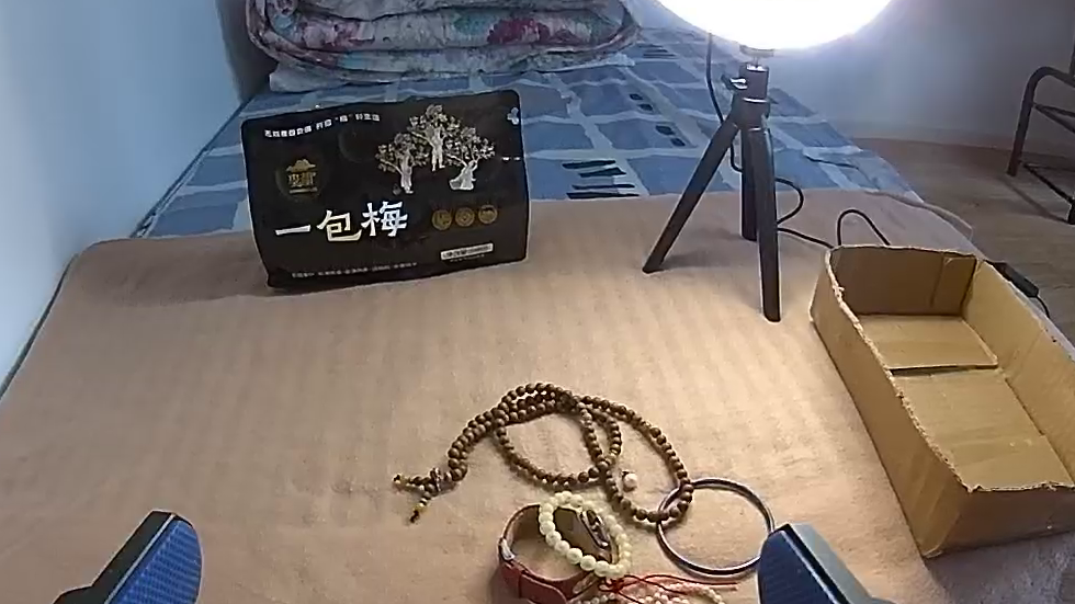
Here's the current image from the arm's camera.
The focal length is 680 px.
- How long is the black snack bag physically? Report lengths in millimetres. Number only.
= 239
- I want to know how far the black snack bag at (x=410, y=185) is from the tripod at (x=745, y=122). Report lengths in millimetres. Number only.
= 284
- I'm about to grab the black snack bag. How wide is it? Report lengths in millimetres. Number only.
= 149
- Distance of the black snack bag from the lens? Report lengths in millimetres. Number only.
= 564
